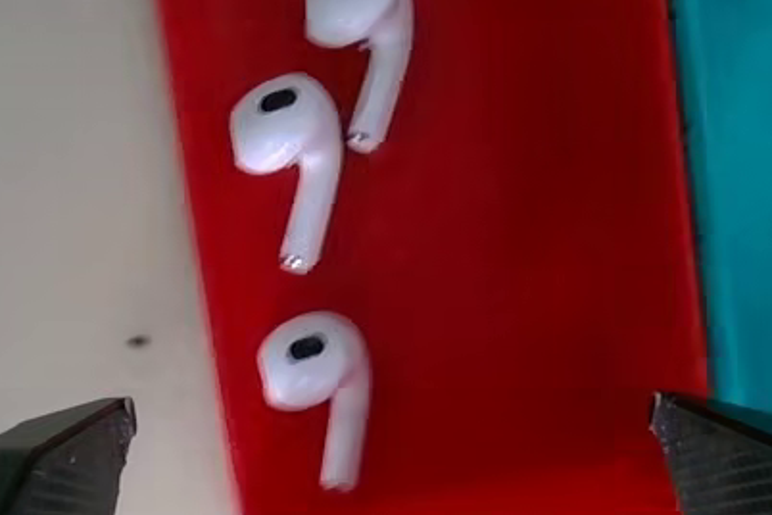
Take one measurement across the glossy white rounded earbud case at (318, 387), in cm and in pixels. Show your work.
Real size ≈ 3.0 cm
Edge pixels: (305, 316), (337, 488)
Size in pixels = √((337 - 305)² + (488 - 316)²) = 175 px
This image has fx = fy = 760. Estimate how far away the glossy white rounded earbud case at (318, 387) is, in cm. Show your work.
Distance = focal length · real size / size in pixels = 760 · 3.0 / 175 = 13.0 cm
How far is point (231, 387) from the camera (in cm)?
13.7
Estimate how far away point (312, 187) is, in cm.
13.1
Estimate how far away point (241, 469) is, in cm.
13.6
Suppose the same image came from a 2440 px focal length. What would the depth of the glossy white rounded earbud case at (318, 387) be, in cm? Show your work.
Distance = focal length · real size / size in pixels = 2440 · 3.0 / 175 = 41.8 cm
